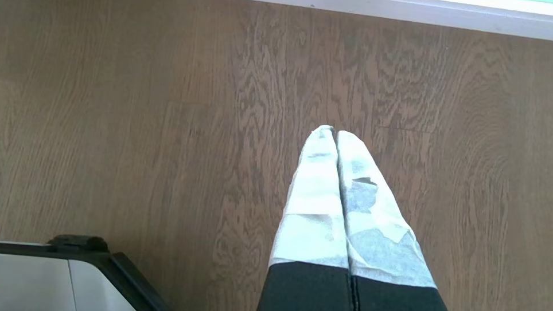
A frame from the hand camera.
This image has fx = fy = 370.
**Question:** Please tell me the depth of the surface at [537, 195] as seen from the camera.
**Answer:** about 66.7 cm

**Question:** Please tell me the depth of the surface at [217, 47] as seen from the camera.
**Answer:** about 72.8 cm

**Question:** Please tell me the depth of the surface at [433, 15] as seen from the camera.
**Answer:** about 70.0 cm

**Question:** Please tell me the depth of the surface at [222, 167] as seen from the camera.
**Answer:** about 68.9 cm

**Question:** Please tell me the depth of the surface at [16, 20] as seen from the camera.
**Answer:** about 74.2 cm

